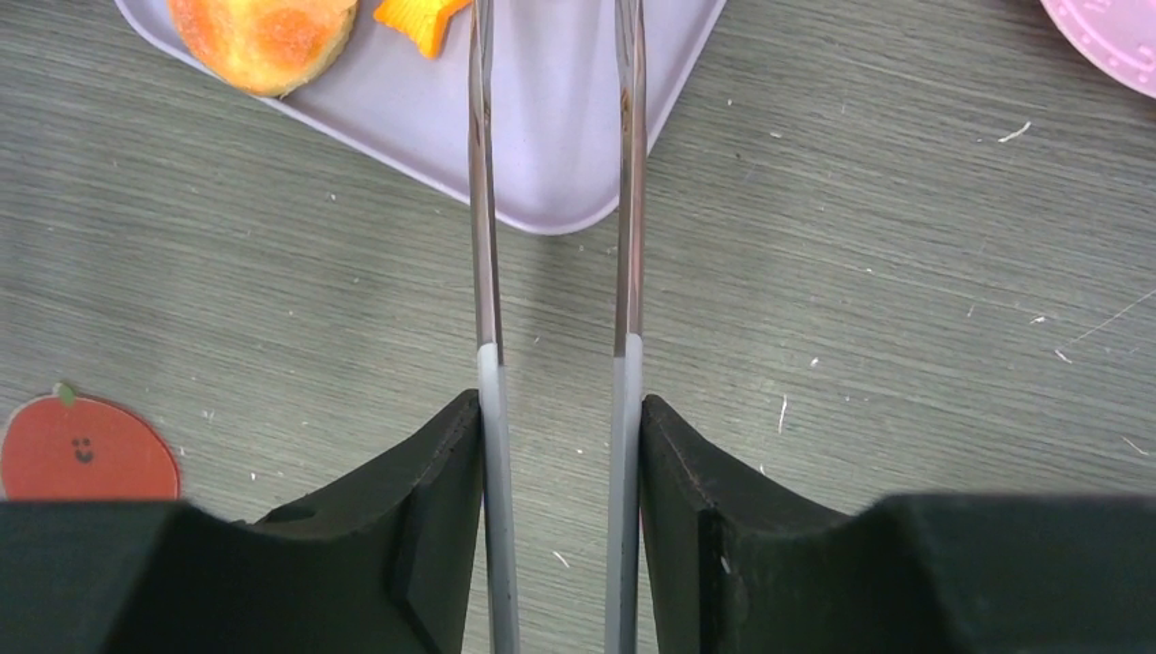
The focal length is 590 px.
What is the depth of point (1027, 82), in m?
0.216
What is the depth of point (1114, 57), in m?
0.197
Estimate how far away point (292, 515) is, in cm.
7.3
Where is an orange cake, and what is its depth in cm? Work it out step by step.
Pixel: (266, 34)
Edges: (188, 48), (341, 48)
Apparent size = 341 - 188 = 153 px
Real size ~ 5.2 cm
Distance = focal length * real size / apparent size = 590 * 5.2 / 153 = 20.1 cm
